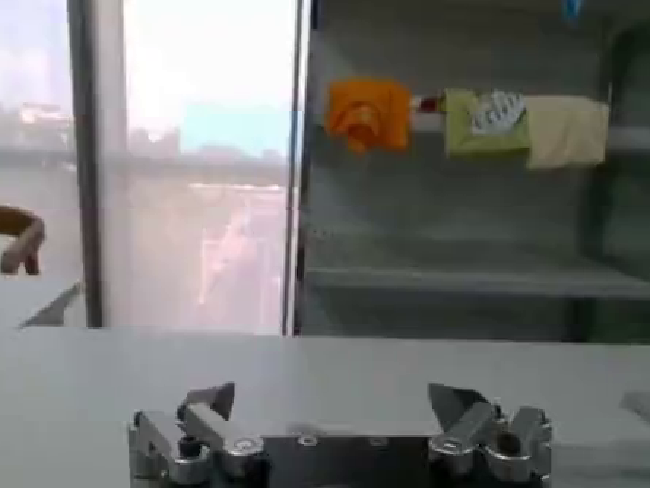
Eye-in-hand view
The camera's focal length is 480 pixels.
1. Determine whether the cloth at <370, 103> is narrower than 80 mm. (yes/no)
no
